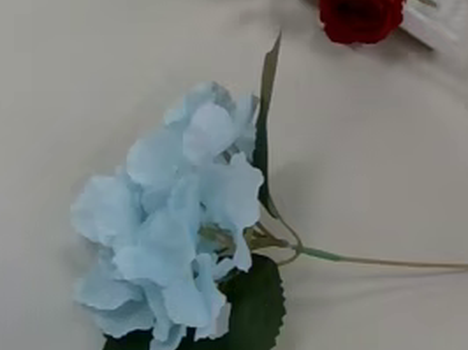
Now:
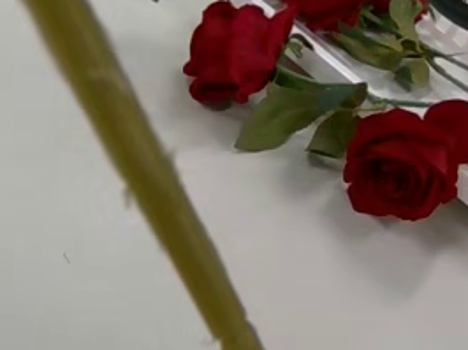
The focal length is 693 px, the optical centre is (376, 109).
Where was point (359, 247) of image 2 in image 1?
[341, 64]
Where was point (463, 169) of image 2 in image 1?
[403, 4]
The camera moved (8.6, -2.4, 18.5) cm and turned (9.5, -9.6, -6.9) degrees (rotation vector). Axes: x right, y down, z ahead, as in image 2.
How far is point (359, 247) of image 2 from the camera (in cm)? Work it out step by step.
Match in image 1: (341, 64)
Lens distortion: small
Corrected for the turn = (341, 64) rotated by (-9.5, 9.6, 6.9) degrees = (456, 182)
Parallax in x = 456 - 359 = 97 px
Pixels from centre = 456 - 376 = 80 px
Depth = (focal length * move right - pixels from centre * move ahead) / parallax = (693 * 8.6 - 80 * 18.5) / 97 = (5959.8 - 1480) / 97 = 4479.8 / 97 = 46.2 cm
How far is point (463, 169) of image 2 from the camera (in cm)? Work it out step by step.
Match in image 1: (403, 4)
Lens distortion: small
Corrected for the turn = (403, 4) rotated by (-9.5, 9.6, 6.9) degrees = (526, 130)
Parallax in x = 526 - 463 = 63 px
Pixels from centre = 526 - 376 = 150 px
Depth = (focal length * move right - pixels from centre * move ahead) / parallax = (693 * 8.6 - 150 * 18.5) / 63 = (5959.8 - 2775) / 63 = 3184.8 / 63 = 50.6 cm
